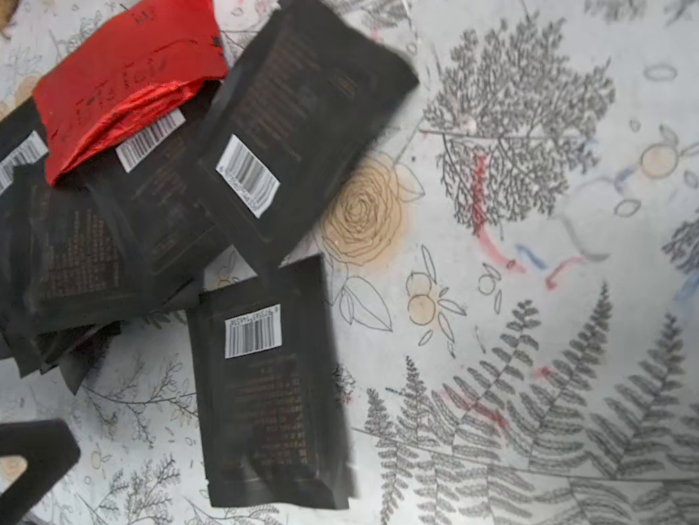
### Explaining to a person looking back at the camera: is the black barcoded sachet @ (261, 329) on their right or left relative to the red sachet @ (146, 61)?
left

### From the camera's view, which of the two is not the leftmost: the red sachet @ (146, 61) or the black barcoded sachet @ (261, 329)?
the black barcoded sachet

